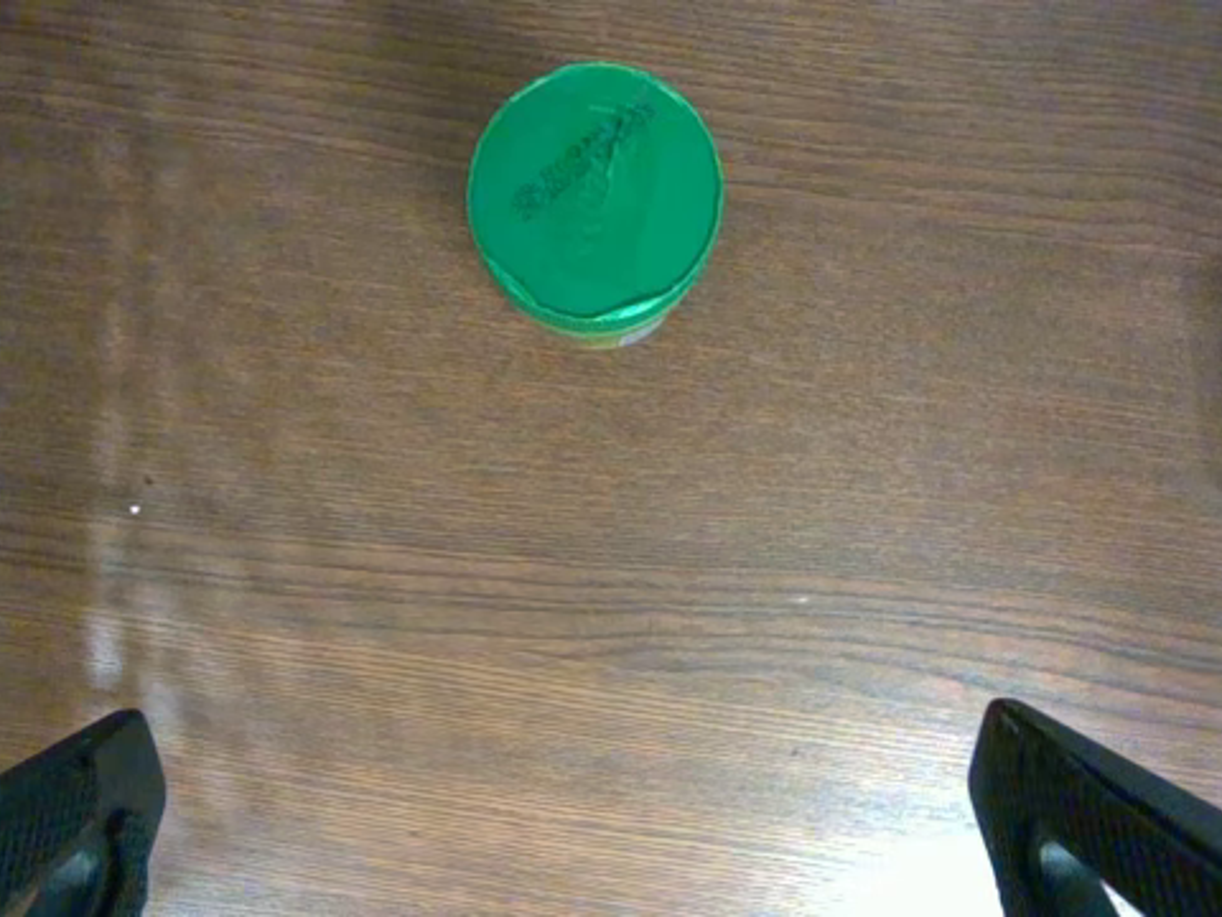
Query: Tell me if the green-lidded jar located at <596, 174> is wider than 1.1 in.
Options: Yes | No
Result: Yes
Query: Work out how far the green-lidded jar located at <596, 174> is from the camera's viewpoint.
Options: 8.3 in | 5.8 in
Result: 8.3 in
